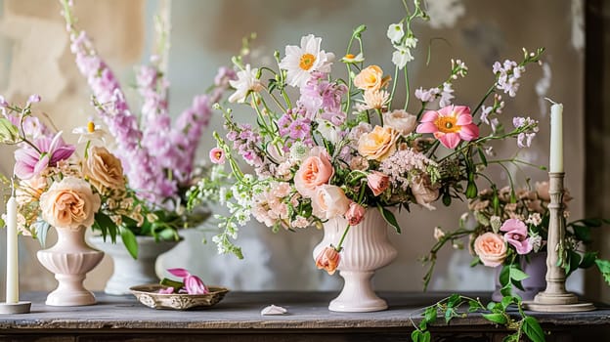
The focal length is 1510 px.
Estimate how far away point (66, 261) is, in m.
2.70
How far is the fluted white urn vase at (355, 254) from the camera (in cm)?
262.0
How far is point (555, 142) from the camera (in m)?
2.60
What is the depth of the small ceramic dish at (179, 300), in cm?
262.6
